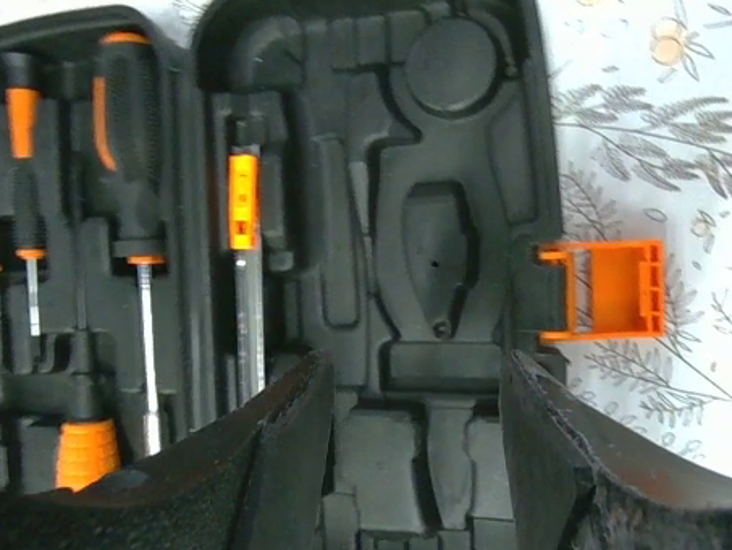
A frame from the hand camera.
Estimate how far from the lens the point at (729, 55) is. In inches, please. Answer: Approximately 8.7 inches.
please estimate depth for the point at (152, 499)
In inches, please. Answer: Approximately 2.5 inches.
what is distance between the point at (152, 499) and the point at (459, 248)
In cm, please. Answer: Approximately 18.5 centimeters.
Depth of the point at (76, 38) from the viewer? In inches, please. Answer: Approximately 11.5 inches.
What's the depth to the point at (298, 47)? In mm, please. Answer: Approximately 276 millimeters.
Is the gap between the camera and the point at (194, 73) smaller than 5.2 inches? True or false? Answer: False.
